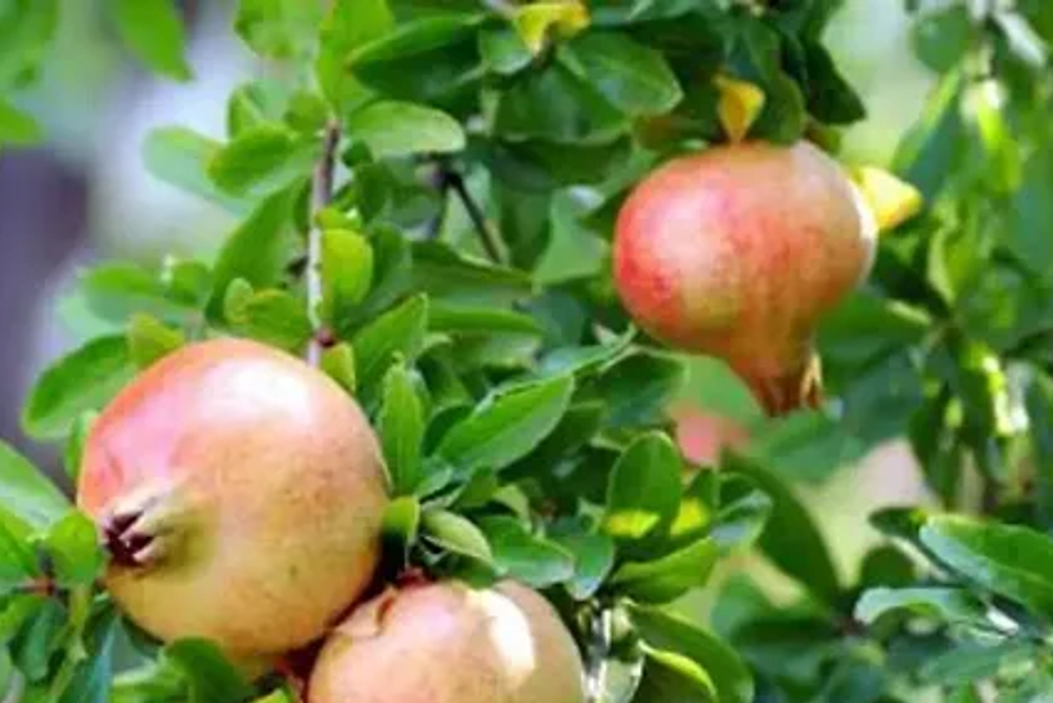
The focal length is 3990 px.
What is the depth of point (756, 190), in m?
1.111
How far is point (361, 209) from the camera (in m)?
1.141
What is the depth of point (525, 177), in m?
1.213
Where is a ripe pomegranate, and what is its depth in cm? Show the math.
Pixel: (234, 498)
Opposite edges: (172, 353), (296, 647)
Size in the image = sqrt((296 - 172)^2 + (647 - 353)^2) = 319 px
True size ≈ 7.9 cm
Depth = focal length * true size / size in the image = 3990 * 7.9 / 319 = 98.8 cm
